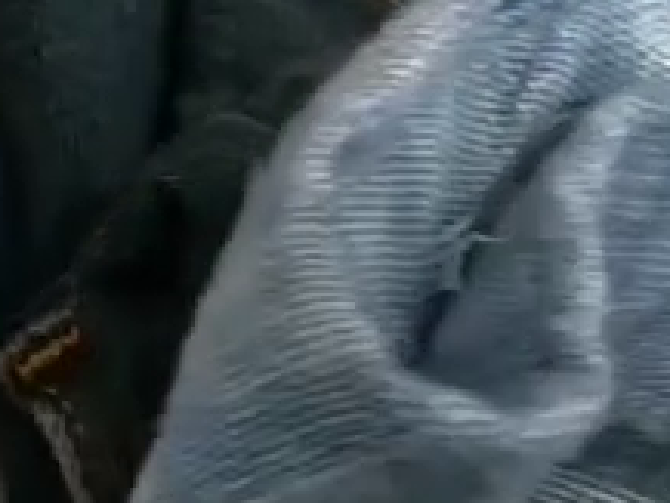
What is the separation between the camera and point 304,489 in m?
0.073

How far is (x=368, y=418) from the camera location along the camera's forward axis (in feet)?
0.239

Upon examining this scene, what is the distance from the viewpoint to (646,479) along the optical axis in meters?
0.095

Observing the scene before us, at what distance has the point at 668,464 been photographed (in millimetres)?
96

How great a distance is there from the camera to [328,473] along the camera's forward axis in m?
0.073

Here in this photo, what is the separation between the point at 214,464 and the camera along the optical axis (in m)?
0.073

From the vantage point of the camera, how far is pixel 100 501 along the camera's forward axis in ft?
0.277
